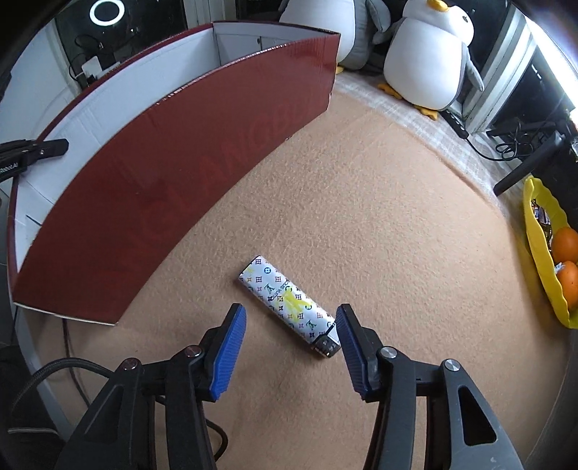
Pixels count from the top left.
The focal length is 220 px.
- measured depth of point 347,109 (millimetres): 229
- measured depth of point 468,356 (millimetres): 134
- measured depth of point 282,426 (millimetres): 118
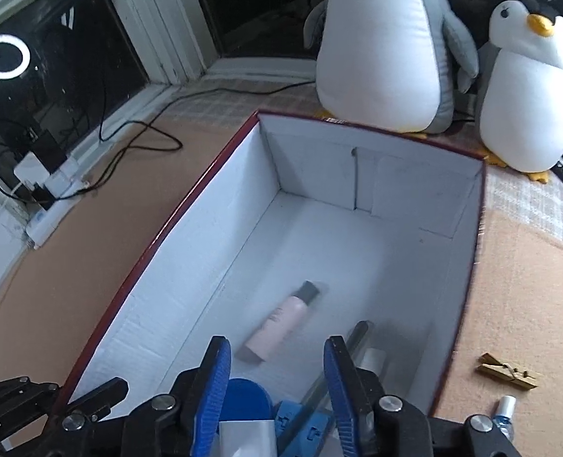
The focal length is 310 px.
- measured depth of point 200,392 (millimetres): 78
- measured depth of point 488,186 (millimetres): 291
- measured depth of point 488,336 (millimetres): 200
